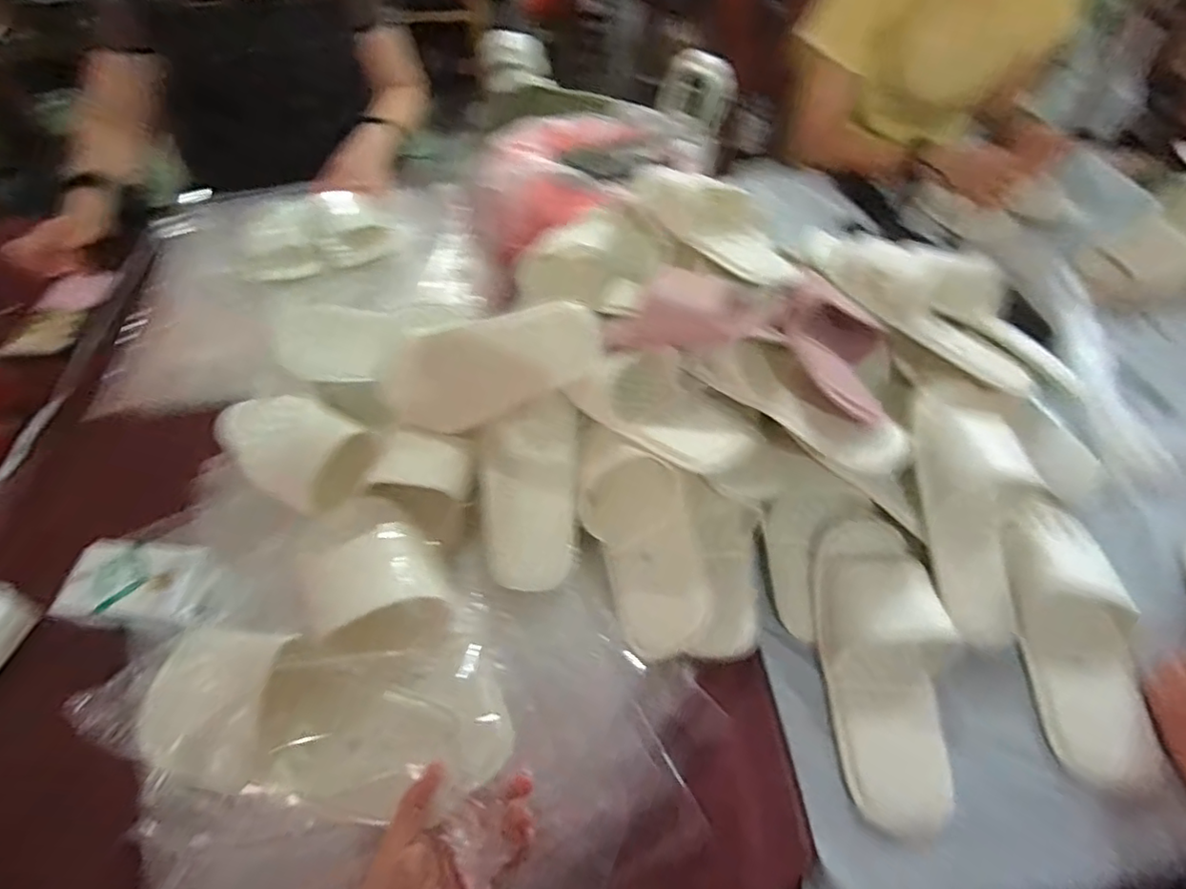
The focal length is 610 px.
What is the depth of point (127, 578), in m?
0.529
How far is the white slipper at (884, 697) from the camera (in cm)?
52.5
